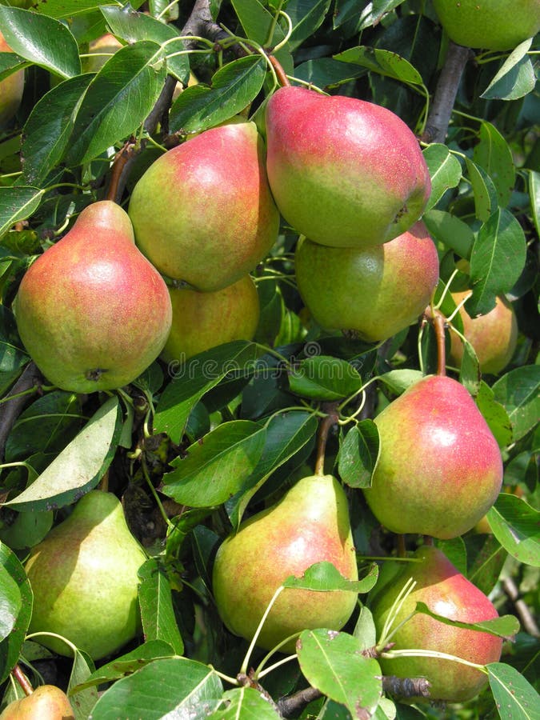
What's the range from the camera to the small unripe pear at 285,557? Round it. about 60 cm
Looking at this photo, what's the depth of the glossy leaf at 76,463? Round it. about 59 cm
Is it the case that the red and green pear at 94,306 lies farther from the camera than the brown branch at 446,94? no
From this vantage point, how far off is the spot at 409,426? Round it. about 64 cm
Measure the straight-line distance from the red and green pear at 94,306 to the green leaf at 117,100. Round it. about 12 cm
